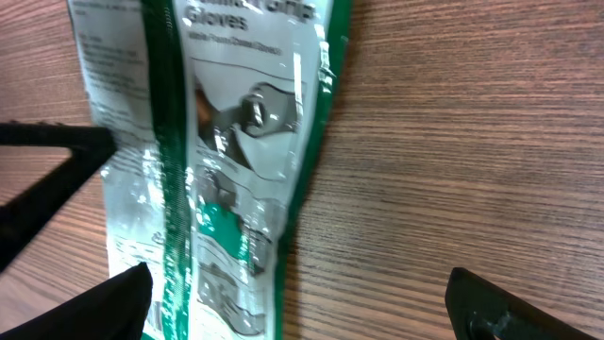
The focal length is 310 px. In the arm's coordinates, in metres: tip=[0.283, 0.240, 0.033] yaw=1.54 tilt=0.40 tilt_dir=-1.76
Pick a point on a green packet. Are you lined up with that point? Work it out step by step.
Green packet: pixel (210, 72)
Where the gripper would land: (338, 216)
Offset right in the image ≈ -0.053 m
Offset up in the image ≈ 0.059 m
Image right, in the arm's axes = (cos(yaw), sin(yaw)) = (cos(1.54), sin(1.54)) = (0.031, 1.000)
Image up, in the arm's axes = (-sin(yaw), cos(yaw)) = (-1.000, 0.031)
Move = offset right × image right + offset up × image up = -0.053 × (0.031, 1.000) + 0.059 × (-1.000, 0.031) = (-0.061, -0.051) m
New position = tip + move = (0.283, 0.240) + (-0.061, -0.051) = (0.222, 0.189) m
Distance to move = √((-0.061)² + (-0.051)²) = 0.080 m
Lined up (within 0.02 m)? 0.080 ≥ 0.02, so no
